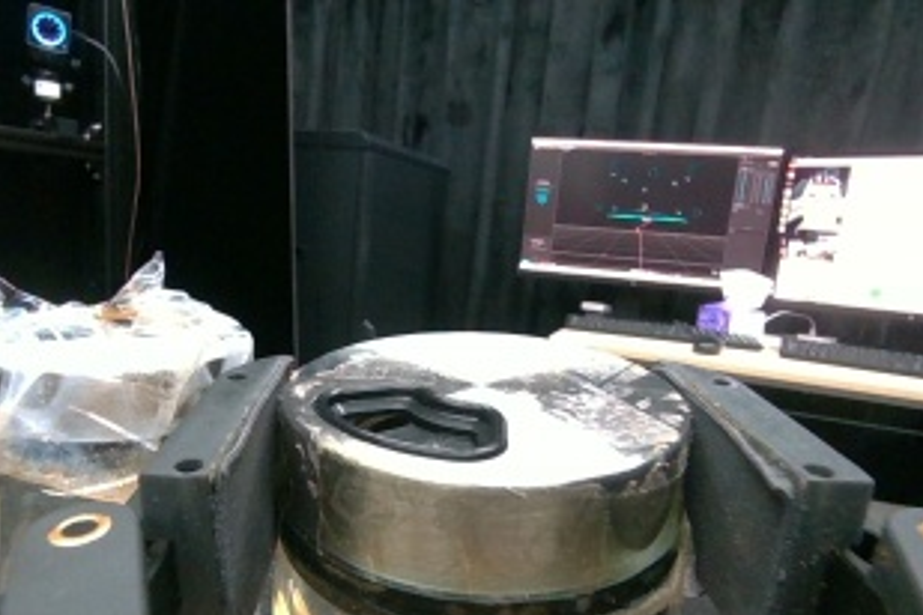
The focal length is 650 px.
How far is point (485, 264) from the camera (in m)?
2.084
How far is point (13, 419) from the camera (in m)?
0.116
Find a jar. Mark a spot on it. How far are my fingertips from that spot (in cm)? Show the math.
Where the fingertips would meet: pixel (465, 396), depth ≈ 11.2 cm
Jar: pixel (482, 559), depth ≈ 6.9 cm
Ahead = object depth - fingertip depth = 6.9 - 11.2 = -4.3 cm
Right of the fingertips ≈ -0.2 cm
Down from the fingertips ≈ 1.5 cm
Straight-line distance = √(ahead² + right² + down²) = √((-4.3)² + (-0.2)² + 1.5²) = 4.6 cm
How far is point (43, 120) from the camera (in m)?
1.244
